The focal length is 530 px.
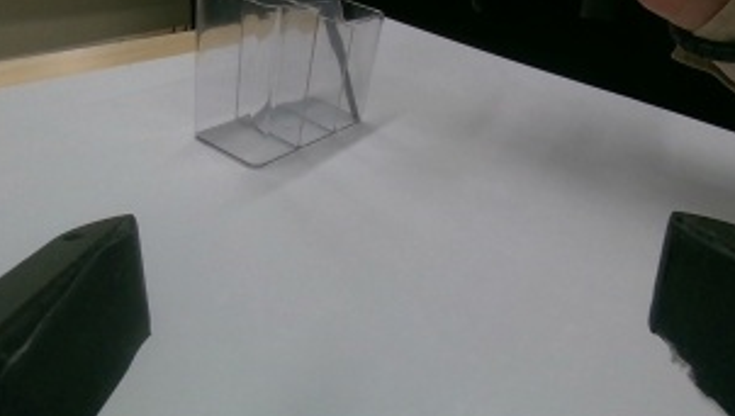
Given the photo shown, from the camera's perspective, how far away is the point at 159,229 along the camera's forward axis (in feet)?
0.86

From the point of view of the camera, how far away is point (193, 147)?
1.100 feet

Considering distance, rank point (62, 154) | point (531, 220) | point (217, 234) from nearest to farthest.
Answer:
point (217, 234)
point (62, 154)
point (531, 220)

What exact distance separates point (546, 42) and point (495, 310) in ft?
2.49

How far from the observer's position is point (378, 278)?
26.6cm

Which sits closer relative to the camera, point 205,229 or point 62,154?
point 205,229

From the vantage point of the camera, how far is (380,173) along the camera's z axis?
0.36 meters

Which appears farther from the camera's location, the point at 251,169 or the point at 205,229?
the point at 251,169

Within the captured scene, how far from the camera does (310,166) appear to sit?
0.35 m

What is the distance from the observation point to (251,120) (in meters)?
0.32

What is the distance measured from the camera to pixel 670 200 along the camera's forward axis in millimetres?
407

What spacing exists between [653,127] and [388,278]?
41.1 centimetres

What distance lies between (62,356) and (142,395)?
13.5 cm

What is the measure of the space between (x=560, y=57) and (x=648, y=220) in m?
0.59

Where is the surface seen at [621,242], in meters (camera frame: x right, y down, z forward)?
(0.162, 0.022, 0.344)

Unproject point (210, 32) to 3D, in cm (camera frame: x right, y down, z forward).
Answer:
(-9.2, -10.2, 30.0)

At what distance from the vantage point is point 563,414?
0.715 feet

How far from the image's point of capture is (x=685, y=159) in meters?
0.49

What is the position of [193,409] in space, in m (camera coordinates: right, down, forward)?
(-0.062, 0.072, 0.185)

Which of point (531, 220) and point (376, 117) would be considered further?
point (376, 117)

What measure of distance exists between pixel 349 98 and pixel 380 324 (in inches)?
7.73

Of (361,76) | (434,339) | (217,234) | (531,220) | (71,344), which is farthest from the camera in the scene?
(361,76)

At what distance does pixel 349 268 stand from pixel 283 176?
0.298ft
